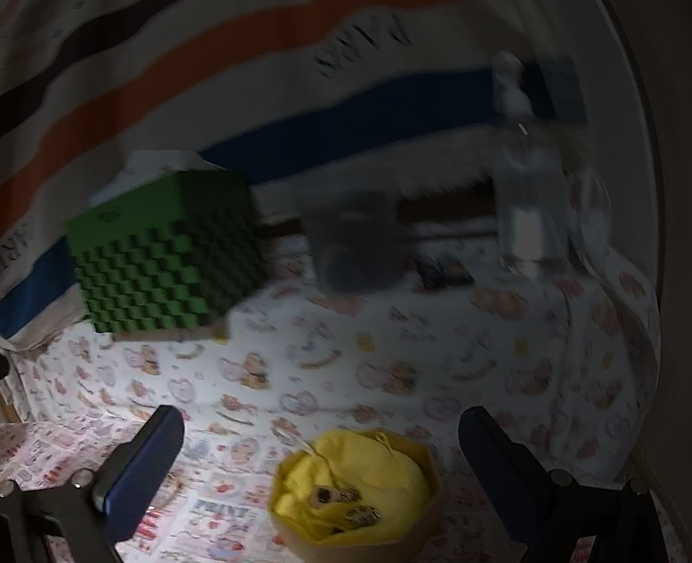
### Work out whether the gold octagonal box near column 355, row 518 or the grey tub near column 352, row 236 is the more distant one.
the grey tub

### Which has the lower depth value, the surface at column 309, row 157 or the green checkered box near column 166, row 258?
the green checkered box near column 166, row 258

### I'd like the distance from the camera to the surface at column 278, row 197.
~34.1 cm

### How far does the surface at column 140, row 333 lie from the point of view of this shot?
~29.2 cm

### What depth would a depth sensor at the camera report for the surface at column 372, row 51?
~24.8 cm

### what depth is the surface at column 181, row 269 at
~23.9 cm

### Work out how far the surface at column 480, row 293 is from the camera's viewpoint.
~23.8 cm

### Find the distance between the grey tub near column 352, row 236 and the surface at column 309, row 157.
~12.4 cm

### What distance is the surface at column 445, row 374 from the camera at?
~24.8 cm

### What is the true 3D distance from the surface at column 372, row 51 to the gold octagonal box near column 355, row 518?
~38.3 cm

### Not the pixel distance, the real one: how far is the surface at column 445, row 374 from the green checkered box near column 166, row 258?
~24.8 cm

